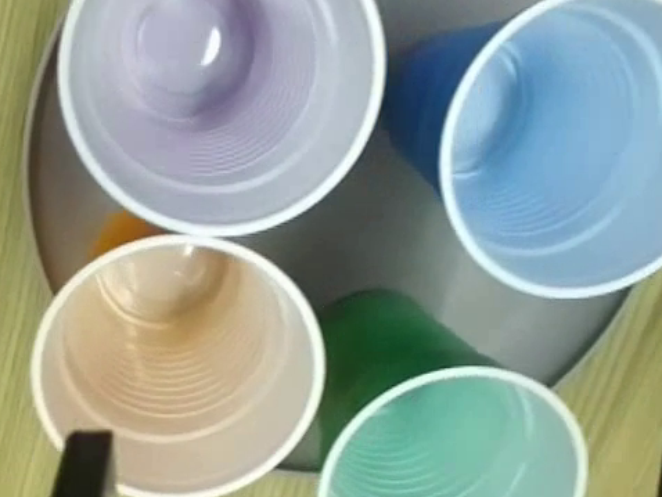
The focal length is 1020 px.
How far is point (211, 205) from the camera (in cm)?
31.9
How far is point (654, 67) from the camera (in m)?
0.321
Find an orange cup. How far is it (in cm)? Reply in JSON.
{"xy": [176, 371], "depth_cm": 39.6}
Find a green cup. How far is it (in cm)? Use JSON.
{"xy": [452, 488], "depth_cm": 39.4}
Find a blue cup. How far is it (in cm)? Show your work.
Pixel: (593, 141)
Edges: (528, 8), (628, 285)
Span in the image = √((628 - 528)² + (285 - 8)²) = 294 px
Real span ≈ 10.4 cm
Depth = focal length × real span / span in the image = 1020 × 10.4 / 294 = 36.1 cm
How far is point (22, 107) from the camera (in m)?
0.404
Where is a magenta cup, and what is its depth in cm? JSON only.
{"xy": [220, 67], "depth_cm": 39.7}
